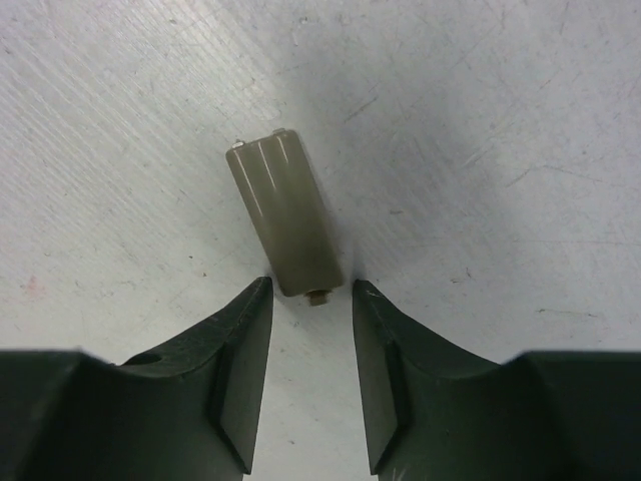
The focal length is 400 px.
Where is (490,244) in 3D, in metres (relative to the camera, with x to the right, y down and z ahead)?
(0.059, 0.002, 0.135)

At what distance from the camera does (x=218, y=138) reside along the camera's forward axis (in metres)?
0.123

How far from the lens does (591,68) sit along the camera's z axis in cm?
10.3

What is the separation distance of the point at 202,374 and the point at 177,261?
95mm

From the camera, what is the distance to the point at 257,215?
0.435 feet

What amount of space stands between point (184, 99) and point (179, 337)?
0.070 m

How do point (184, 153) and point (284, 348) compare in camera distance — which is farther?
point (284, 348)

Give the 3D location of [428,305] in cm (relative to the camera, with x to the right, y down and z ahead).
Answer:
(4.2, 2.5, 15.2)

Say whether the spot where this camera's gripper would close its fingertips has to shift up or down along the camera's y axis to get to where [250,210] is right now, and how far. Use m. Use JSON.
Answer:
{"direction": "up", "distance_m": 0.028}

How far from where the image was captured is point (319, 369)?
177 mm

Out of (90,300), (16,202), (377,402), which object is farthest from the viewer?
(90,300)

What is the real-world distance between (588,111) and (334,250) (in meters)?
0.086

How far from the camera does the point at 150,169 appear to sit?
0.131m

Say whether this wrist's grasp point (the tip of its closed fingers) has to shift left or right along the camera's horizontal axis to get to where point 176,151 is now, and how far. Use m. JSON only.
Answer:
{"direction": "left", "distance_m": 0.043}

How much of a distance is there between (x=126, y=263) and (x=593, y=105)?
16.5cm

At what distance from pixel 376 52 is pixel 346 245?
0.063m

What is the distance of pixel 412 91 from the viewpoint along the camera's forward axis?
110mm

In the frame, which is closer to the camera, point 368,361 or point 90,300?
point 368,361

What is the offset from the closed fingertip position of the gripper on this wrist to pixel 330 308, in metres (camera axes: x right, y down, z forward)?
(0.008, 0.009, 0.008)

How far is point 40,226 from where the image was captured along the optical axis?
0.148m

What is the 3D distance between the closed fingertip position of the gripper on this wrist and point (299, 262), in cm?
1.6

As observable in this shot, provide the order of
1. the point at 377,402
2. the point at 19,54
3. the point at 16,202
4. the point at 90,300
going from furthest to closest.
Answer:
the point at 90,300 → the point at 16,202 → the point at 19,54 → the point at 377,402

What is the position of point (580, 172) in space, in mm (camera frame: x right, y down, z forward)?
(79, -20, 118)

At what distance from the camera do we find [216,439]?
72 mm

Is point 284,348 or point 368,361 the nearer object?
point 368,361

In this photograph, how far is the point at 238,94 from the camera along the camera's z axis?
11.5cm

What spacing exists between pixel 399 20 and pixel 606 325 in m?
0.135
